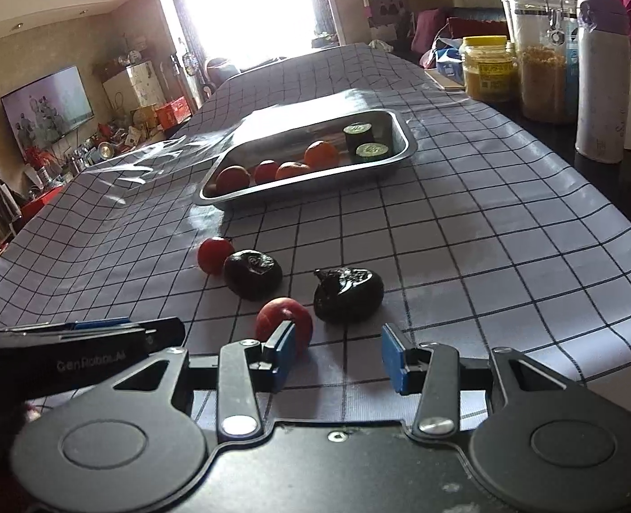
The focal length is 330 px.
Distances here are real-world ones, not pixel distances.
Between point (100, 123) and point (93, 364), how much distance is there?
431.2 cm

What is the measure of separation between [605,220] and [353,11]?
4.242 metres

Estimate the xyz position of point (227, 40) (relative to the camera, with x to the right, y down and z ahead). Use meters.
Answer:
(-1.252, -2.896, 3.765)

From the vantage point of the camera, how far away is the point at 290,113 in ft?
1.956

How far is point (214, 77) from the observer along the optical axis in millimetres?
4034

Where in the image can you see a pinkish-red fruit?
(282, 315)

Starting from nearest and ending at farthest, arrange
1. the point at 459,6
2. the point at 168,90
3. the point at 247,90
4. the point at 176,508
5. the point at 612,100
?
the point at 176,508 < the point at 612,100 < the point at 247,90 < the point at 459,6 < the point at 168,90

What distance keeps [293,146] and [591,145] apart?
1.257 ft

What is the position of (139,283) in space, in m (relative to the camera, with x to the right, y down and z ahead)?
(-0.183, 0.029, 0.316)

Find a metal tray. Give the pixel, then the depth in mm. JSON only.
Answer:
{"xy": [404, 153], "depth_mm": 304}

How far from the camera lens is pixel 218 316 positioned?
24.8 cm

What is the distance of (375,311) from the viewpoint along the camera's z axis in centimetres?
21.1

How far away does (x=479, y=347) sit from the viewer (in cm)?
16.7

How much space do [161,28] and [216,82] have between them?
3.796 ft

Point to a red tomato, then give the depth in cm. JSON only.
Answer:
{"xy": [214, 254], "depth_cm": 27.2}

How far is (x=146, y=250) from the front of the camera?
36.8 cm

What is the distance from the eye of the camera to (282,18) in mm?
3610

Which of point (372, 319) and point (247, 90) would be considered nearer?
point (372, 319)

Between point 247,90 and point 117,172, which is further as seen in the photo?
point 247,90

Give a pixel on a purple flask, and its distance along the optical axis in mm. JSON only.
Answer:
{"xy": [602, 77], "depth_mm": 204}

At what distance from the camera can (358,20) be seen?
3.330m
